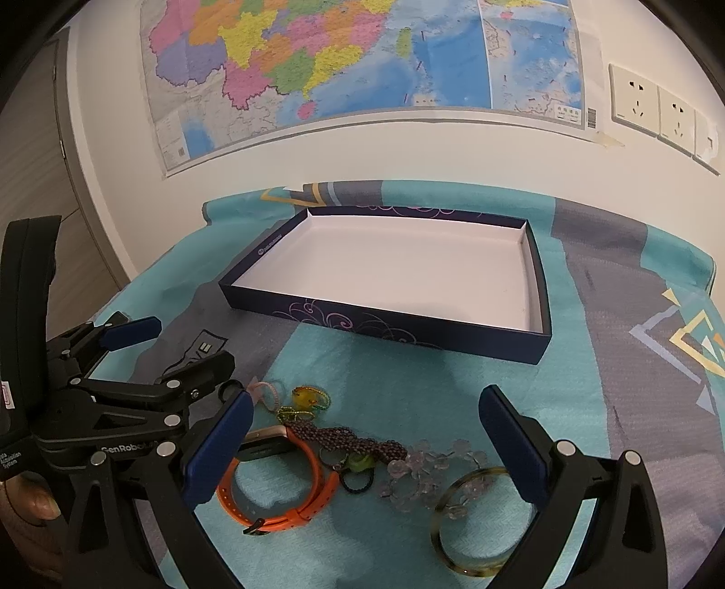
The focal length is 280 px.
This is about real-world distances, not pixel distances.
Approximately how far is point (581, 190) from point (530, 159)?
0.088 metres

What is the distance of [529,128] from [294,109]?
0.356m

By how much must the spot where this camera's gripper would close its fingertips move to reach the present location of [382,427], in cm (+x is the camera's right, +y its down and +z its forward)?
(1.0, 3.3, 3.1)

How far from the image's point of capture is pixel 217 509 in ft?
0.401

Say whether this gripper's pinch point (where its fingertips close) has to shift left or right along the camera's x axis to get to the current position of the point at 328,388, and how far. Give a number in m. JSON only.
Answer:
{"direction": "left", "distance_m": 0.026}

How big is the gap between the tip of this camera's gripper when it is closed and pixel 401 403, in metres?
0.052

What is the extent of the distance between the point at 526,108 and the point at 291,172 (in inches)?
15.56

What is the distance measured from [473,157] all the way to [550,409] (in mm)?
327

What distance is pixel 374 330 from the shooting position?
21.3 cm

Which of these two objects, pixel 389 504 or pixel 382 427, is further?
pixel 382 427

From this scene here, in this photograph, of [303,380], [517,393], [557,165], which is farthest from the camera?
[557,165]

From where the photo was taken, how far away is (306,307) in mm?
226

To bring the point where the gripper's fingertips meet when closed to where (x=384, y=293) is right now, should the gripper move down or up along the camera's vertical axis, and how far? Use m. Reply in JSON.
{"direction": "up", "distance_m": 0.055}

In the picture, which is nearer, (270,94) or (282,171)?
(270,94)

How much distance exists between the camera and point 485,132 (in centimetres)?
28.6

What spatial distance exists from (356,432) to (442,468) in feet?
0.186

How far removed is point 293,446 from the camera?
149mm

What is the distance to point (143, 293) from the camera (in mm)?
342

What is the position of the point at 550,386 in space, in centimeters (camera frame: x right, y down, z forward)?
(12.9, 5.1, 15.6)

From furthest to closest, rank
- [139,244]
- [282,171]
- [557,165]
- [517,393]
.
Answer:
[139,244], [282,171], [557,165], [517,393]

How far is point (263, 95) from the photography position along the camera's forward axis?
0.346 meters

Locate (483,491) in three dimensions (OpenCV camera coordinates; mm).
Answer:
(65, 97, 117)

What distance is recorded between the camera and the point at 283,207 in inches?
18.40

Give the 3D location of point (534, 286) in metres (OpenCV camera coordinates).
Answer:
(0.152, -0.024, 0.215)

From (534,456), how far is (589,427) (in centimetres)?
12.1

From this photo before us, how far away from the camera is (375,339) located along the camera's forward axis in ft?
0.707

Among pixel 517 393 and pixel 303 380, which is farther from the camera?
pixel 303 380
